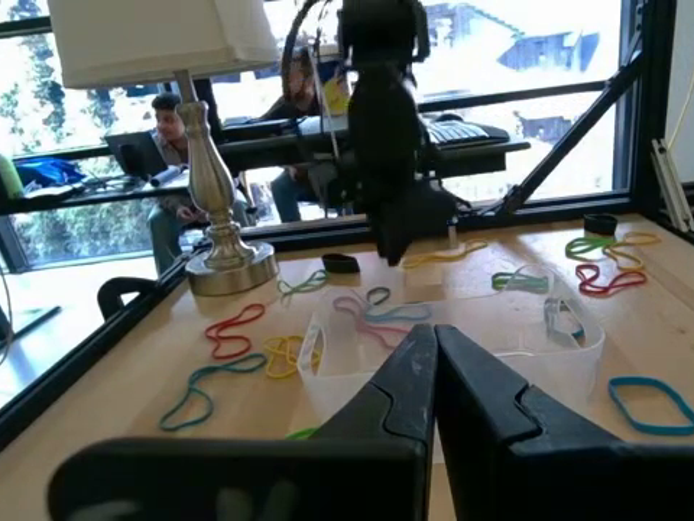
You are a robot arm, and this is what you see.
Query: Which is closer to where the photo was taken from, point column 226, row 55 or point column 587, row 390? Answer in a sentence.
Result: Between point column 226, row 55 and point column 587, row 390, the one more in the foreground is point column 587, row 390.
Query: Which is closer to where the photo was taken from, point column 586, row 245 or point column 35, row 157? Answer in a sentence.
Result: Between point column 586, row 245 and point column 35, row 157, the one more in the foreground is point column 586, row 245.
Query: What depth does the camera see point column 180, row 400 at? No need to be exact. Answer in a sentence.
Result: Seen from the camera, point column 180, row 400 lies at a depth of 0.43 m.
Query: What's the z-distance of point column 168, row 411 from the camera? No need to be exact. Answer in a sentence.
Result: Judging by eye, point column 168, row 411 is 0.42 m from the camera.
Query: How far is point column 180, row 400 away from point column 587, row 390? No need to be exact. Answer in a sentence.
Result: The vector from point column 180, row 400 to point column 587, row 390 has a length of 0.34 m.
